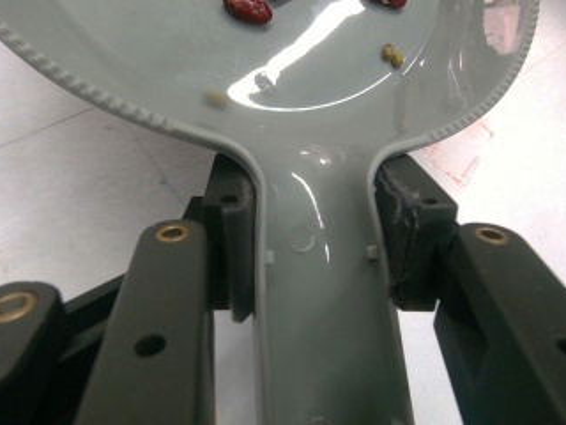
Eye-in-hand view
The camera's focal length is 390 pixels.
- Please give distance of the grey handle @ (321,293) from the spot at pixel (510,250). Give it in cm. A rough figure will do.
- approximately 4 cm
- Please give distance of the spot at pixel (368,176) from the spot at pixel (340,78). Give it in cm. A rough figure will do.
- approximately 5 cm
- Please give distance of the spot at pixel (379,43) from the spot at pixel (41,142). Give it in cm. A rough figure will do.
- approximately 13 cm
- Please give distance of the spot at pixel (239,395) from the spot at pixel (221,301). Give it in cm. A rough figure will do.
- approximately 7 cm
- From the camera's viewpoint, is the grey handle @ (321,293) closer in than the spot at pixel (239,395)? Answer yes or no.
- yes
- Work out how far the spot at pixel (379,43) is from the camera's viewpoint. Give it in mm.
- approximately 124 mm
